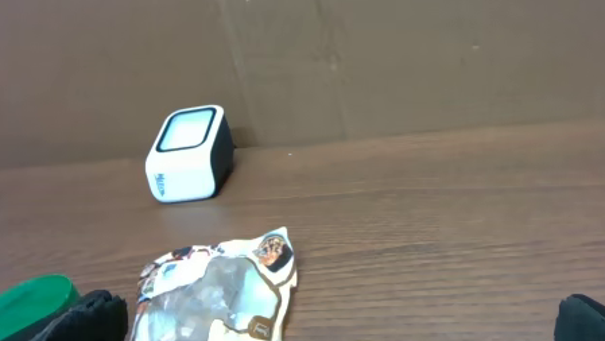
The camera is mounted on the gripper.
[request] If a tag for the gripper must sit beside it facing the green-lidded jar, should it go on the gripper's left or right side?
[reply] Left.
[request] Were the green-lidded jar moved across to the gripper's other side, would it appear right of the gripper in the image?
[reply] Yes.
